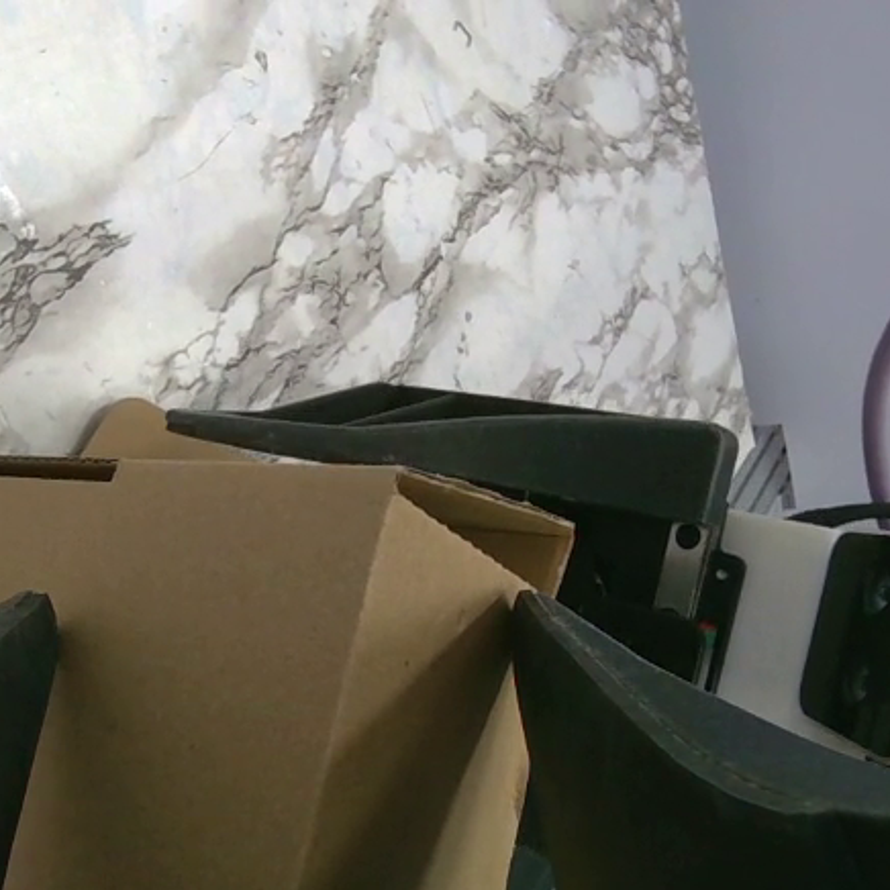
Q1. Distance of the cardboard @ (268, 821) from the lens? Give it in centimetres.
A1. 11.3

